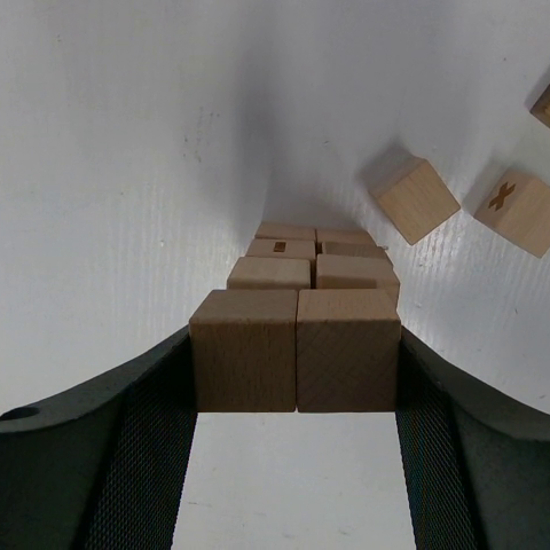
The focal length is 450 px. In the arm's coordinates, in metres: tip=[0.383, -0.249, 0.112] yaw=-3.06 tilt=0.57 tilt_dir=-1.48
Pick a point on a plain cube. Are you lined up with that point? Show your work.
Plain cube: pixel (348, 329)
Where the gripper would land: (297, 331)
Gap right in the image ≈ 0.015 m
Gap up in the image ≈ 0.011 m
Image right, in the arm's axes = (cos(yaw), sin(yaw)) = (cos(-3.06), sin(-3.06)) = (-0.997, -0.082)
Image up, in the arm's axes = (-sin(yaw), cos(yaw)) = (0.082, -0.997)
Move = gap right × image right + gap up × image up = 0.015 × (-0.997, -0.082) + 0.011 × (0.082, -0.997) = (-0.014, -0.012) m
Target = tip + move = (0.383, -0.249) + (-0.014, -0.012) = (0.369, -0.261) m
Distance to move = √((-0.014)² + (-0.012)²) = 0.018 m
Lined up (within 0.02 m)? 0.018 < 0.02, so yes
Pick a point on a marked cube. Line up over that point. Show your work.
Marked cube: pixel (525, 211)
Where the gripper would land: (297, 331)
Gap right in the image ≈ 0.105 m
Gap up in the image ≈ 0.029 m
Image right, in the arm's axes = (cos(yaw), sin(yaw)) = (cos(-3.06), sin(-3.06)) = (-0.997, -0.082)
Image up, in the arm's axes = (-sin(yaw), cos(yaw)) = (0.082, -0.997)
Move = gap right × image right + gap up × image up = 0.105 × (-0.997, -0.082) + 0.029 × (0.082, -0.997) = (-0.102, -0.038) m
Target = tip + move = (0.383, -0.249) + (-0.102, -0.038) = (0.281, -0.287) m
Distance to move = √((-0.102)² + (-0.038)²) = 0.109 m
Already lined up (within 0.02 m)? 0.109 ≥ 0.02, so no
